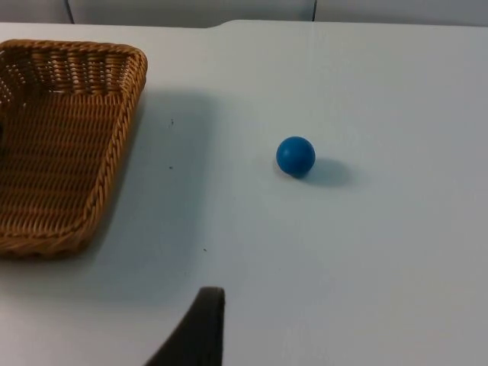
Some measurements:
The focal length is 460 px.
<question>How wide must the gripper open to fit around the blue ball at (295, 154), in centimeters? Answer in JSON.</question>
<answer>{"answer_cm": 4.0}</answer>
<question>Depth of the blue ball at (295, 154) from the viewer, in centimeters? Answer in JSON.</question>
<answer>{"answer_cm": 48.2}</answer>
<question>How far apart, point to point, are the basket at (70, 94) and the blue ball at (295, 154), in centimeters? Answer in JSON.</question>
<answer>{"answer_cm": 29.5}</answer>
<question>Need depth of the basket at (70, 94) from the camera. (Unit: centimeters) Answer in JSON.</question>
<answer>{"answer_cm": 57.7}</answer>
